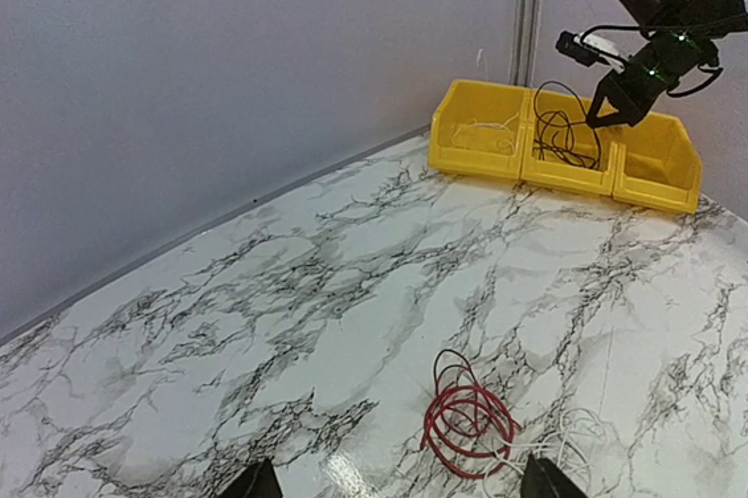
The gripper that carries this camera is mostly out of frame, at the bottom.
The left/right gap between the gripper fingers and the small red coil @ (465,415) measures 5.5 cm right.
Looking down the gripper's axis, the fingertips are behind the small red coil @ (465,415) by 19.8 cm.
